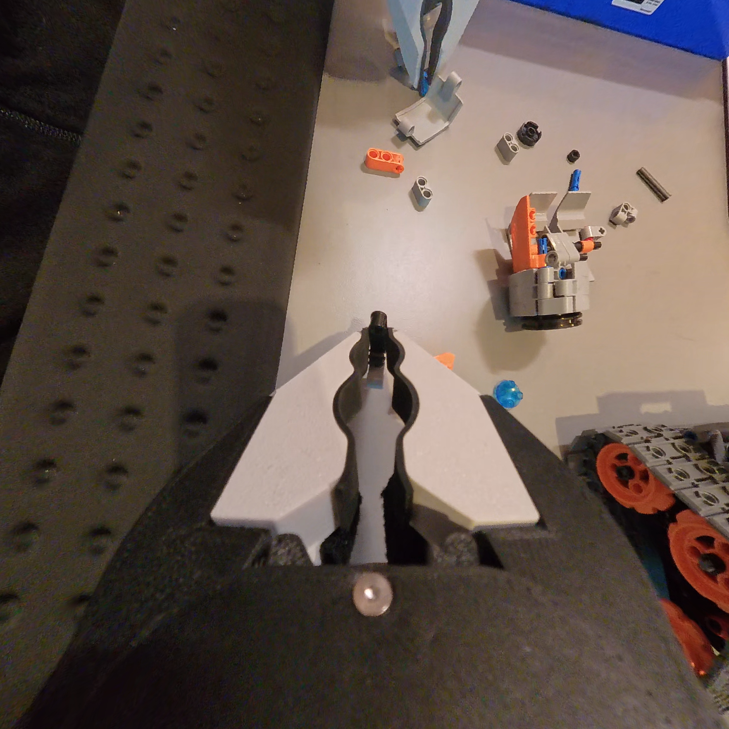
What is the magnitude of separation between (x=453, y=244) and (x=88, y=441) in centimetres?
20.4

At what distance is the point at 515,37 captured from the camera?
24.9 centimetres

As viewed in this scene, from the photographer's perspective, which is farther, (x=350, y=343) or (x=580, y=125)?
(x=580, y=125)

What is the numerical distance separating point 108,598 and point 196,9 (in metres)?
0.253

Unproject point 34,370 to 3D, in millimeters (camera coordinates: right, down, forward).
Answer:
(-125, 2, 132)

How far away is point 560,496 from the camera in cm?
6.7

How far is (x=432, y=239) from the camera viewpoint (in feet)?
0.660

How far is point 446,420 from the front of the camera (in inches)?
3.35

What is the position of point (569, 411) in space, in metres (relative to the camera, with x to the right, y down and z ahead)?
(0.126, 0.028, 0.197)

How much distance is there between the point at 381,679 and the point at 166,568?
3.9 cm

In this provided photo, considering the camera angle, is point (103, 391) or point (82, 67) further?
point (82, 67)

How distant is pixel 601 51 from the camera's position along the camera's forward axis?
26.7cm

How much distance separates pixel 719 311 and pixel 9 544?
0.419m

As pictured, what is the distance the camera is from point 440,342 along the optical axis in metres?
0.190

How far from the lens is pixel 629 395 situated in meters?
0.208

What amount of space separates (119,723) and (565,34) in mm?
425

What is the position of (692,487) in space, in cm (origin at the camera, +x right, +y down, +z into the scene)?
(13.9, 5.2, 13.5)

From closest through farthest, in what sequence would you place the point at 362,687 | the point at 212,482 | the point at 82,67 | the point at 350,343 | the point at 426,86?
the point at 362,687, the point at 212,482, the point at 350,343, the point at 82,67, the point at 426,86

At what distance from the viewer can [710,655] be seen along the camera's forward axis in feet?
0.454

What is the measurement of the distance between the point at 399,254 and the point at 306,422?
5.50 inches

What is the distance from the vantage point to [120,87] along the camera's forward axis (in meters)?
0.159

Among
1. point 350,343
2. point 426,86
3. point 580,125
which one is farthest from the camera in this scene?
point 580,125

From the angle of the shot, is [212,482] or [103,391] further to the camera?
[103,391]
